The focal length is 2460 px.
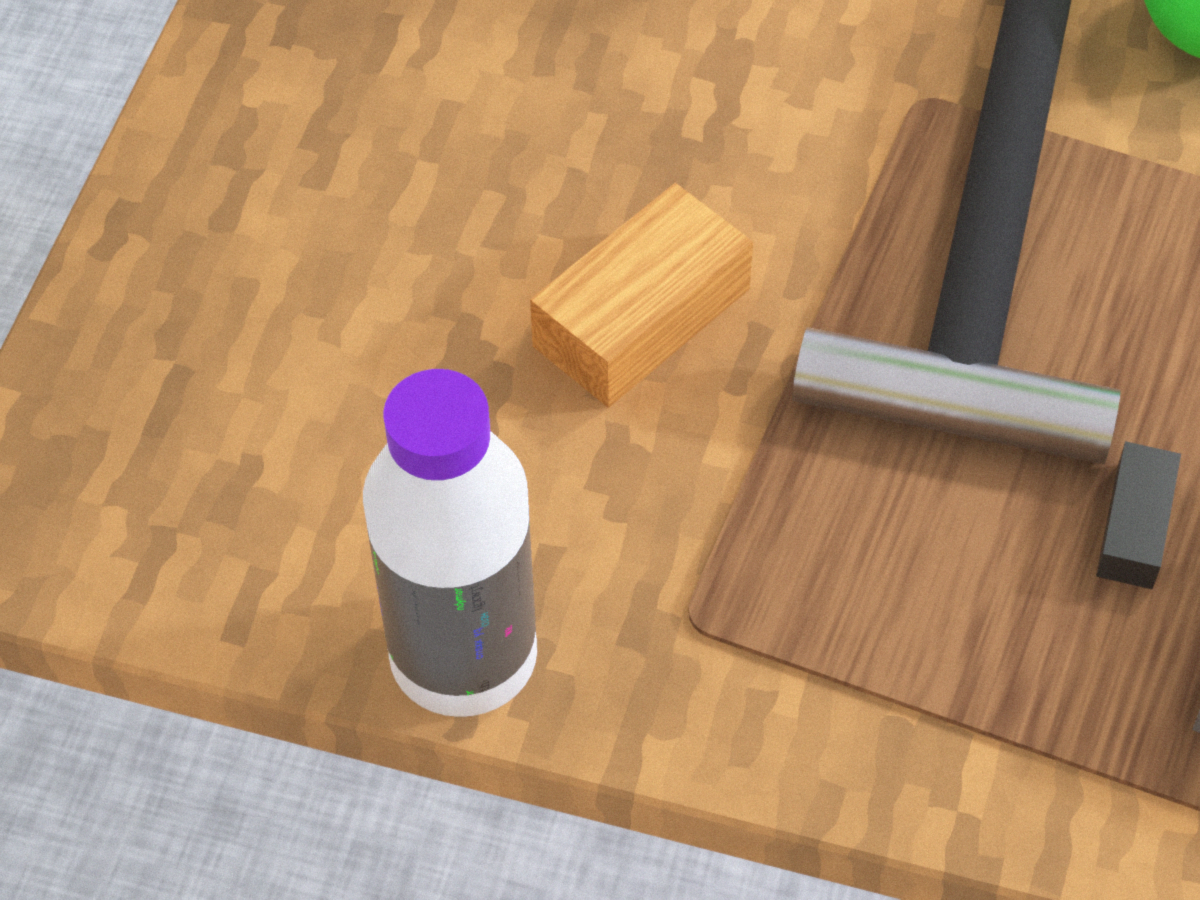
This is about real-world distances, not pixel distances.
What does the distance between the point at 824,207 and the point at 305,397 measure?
0.208 m

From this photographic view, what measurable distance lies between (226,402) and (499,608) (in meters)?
0.170

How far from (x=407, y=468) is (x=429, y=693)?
0.120 metres

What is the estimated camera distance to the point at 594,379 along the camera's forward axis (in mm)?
867

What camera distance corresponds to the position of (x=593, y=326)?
85.8 cm

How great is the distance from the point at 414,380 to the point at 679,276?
0.187 meters

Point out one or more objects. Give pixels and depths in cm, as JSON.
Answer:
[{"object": "hammer", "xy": [978, 287], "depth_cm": 86.7}]

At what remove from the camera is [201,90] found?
3.138ft

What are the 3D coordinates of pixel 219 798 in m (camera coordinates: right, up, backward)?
(-0.258, -0.237, -1.669)

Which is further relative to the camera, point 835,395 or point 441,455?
point 835,395

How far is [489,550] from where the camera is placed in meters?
0.727

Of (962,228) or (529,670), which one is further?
(962,228)

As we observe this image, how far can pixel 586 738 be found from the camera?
31.62 inches

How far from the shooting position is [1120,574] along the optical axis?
826 mm

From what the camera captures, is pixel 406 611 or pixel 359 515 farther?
pixel 359 515

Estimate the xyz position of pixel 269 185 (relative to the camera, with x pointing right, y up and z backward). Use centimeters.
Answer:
(-12.5, 10.0, -93.0)

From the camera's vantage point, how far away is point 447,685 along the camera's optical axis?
0.790 meters

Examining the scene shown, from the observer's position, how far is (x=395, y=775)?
167.7cm
